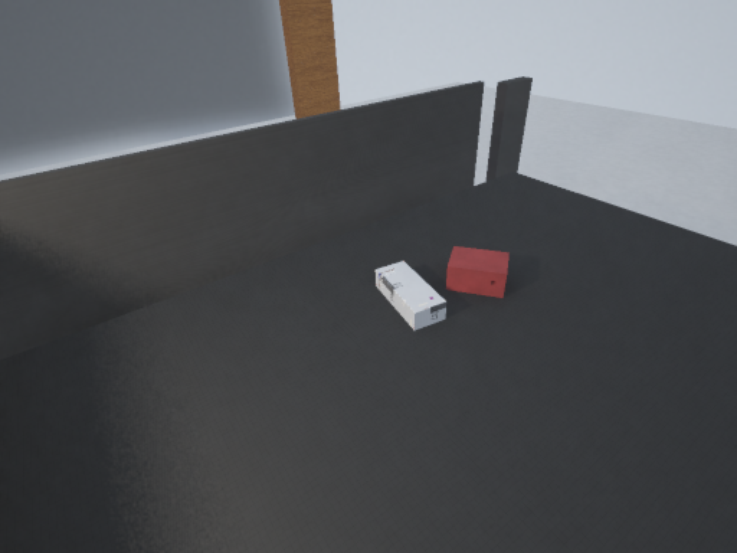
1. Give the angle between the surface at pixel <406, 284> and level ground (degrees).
~0°
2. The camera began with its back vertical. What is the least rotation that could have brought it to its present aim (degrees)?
~35°
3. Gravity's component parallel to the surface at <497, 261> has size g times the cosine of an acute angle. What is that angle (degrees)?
~90°
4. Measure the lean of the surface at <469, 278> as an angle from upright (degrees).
~0°
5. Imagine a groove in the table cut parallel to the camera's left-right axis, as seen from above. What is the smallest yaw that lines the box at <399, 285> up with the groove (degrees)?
~65°
